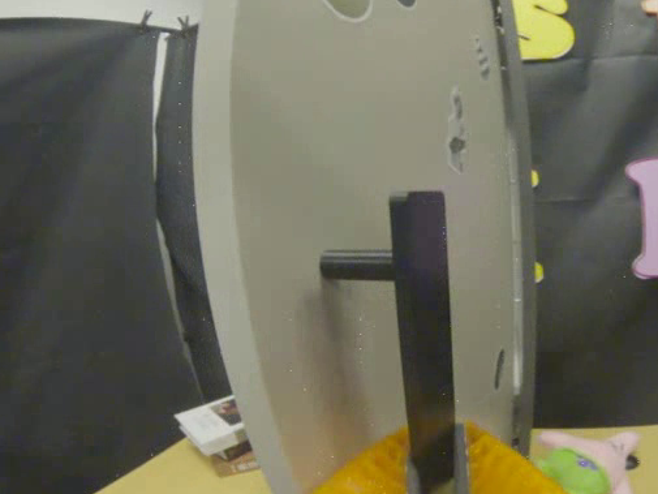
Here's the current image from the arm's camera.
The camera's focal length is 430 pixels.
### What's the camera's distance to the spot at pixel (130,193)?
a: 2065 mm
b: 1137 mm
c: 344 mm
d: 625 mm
b

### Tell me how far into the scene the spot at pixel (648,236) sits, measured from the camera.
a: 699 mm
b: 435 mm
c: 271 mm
a

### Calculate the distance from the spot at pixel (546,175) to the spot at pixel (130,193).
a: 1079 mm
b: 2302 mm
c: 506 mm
a

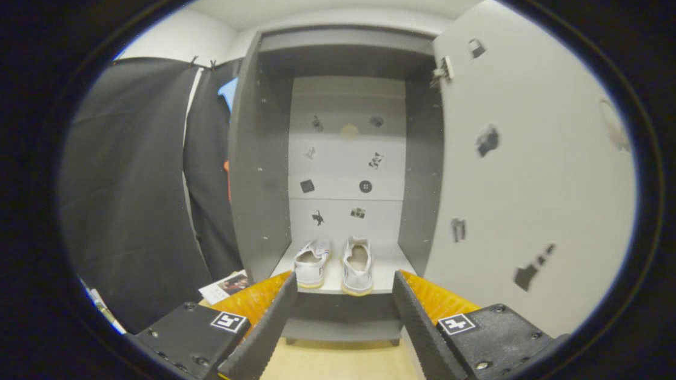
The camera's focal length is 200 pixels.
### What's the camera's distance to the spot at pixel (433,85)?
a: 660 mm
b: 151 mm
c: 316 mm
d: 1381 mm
c

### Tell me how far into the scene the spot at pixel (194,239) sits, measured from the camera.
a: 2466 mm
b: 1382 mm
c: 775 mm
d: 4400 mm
c

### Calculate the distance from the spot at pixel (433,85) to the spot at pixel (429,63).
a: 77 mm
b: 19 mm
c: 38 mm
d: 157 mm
a

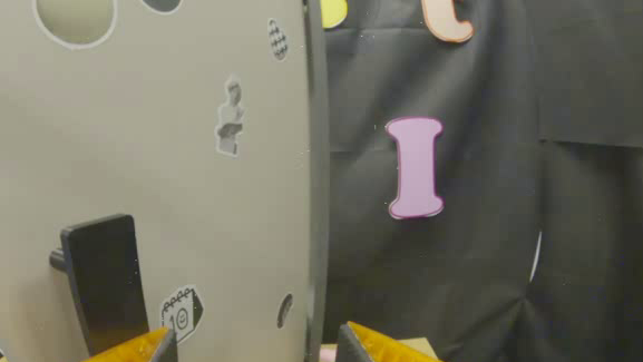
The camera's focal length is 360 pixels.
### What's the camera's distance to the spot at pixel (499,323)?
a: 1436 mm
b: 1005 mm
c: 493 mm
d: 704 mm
b

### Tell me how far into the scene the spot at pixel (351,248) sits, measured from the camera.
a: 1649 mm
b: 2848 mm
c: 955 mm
c

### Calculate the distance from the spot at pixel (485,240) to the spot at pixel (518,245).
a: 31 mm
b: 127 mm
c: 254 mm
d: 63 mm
b

